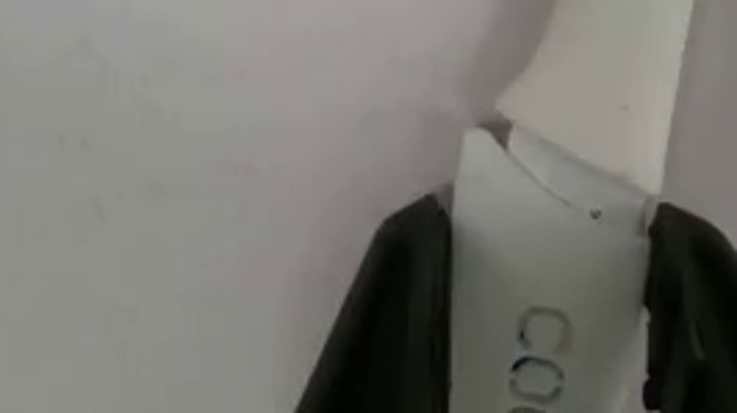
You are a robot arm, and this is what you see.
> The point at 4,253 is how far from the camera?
roughly 0.144 m
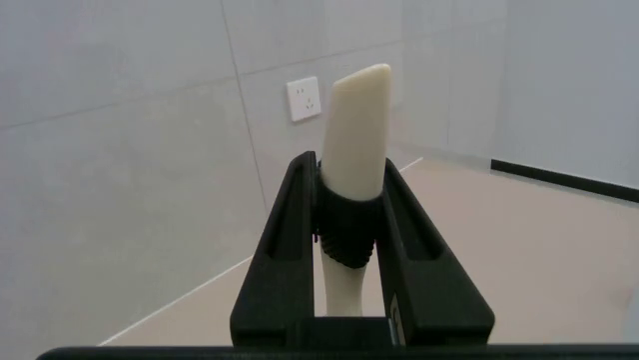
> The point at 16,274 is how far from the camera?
roughly 0.441 m
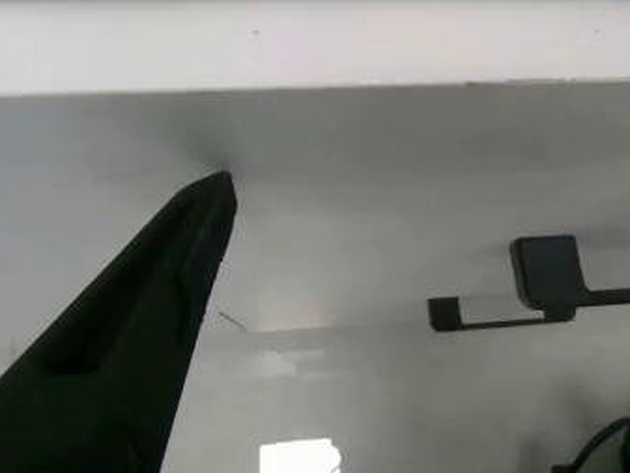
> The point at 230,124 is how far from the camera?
roughly 0.116 m
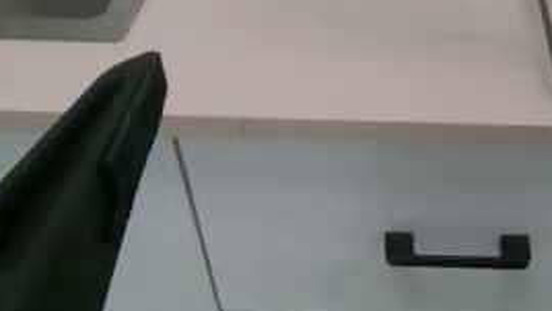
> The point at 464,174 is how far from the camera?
roughly 0.417 m
